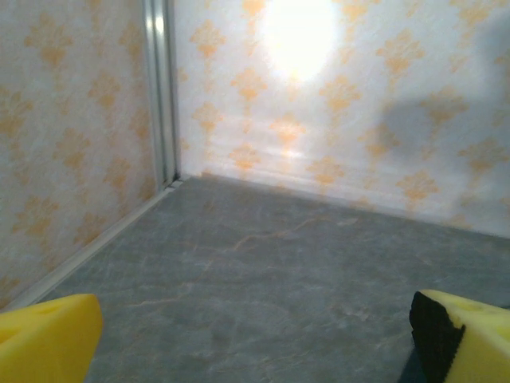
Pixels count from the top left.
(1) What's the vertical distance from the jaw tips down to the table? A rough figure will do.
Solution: The drop is 6 inches.
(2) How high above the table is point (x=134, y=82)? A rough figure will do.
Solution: It's 6 inches up.
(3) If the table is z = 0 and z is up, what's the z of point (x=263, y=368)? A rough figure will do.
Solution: It's 0 inches up.
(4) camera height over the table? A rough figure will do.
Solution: It's 9 inches up.
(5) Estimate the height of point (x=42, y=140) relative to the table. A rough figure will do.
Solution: Its height is 5 inches.
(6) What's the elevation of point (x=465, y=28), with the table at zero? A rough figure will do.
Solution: It's 10 inches up.
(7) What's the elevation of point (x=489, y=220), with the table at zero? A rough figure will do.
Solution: Its height is 0 inches.
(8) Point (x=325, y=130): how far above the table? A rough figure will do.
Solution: Its height is 4 inches.
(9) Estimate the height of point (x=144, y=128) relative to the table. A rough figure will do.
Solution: It's 3 inches up.
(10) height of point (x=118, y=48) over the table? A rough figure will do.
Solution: It's 8 inches up.
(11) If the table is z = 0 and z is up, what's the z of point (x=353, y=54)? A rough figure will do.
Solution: Its height is 9 inches.
